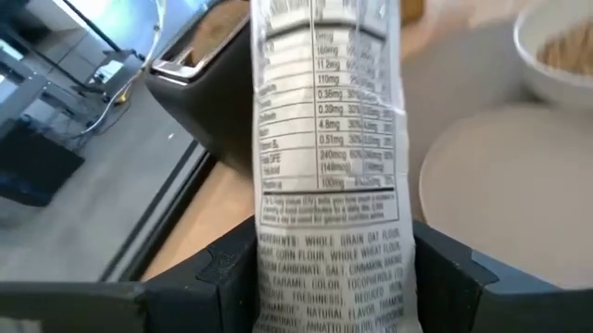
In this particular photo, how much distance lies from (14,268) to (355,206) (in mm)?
2689

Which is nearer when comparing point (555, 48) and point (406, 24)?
point (555, 48)

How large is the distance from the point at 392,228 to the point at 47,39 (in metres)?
3.67

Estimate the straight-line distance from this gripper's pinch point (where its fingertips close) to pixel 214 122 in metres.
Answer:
0.23

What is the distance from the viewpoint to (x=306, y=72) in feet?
0.25

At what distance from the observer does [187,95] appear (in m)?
0.29

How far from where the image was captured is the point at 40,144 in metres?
2.12

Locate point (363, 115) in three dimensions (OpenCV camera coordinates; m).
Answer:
(0.016, -0.014, 0.075)

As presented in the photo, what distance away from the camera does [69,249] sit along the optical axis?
181.6 centimetres

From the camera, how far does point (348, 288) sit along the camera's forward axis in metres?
0.07

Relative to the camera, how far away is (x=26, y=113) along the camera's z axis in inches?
93.95

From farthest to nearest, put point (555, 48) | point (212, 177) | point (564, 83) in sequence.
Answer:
1. point (212, 177)
2. point (555, 48)
3. point (564, 83)

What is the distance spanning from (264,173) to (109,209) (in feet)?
7.07

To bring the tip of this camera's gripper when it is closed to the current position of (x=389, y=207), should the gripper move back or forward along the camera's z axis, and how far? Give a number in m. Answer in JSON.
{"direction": "back", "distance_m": 0.034}

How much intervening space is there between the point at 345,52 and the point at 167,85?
280mm

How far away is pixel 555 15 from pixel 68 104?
319.0 centimetres

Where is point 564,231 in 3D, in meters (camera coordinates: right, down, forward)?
(0.230, 0.054, 0.257)

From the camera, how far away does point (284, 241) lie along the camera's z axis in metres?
0.07

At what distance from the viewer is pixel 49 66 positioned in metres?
2.51

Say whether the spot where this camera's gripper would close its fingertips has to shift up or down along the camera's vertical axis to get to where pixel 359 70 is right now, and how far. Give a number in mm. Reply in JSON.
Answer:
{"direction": "up", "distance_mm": 44}

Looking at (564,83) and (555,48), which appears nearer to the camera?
(564,83)

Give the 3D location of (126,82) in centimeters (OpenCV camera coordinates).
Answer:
(-154.2, -77.8, 265.7)

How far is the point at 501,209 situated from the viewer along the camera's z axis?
0.939 ft

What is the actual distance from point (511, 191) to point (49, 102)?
3.24 meters

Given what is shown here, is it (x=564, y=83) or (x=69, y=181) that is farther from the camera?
(x=69, y=181)

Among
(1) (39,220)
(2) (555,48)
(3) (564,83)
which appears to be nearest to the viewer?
(3) (564,83)

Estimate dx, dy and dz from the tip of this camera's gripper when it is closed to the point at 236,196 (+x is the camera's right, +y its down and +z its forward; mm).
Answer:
(-99, 19, 318)
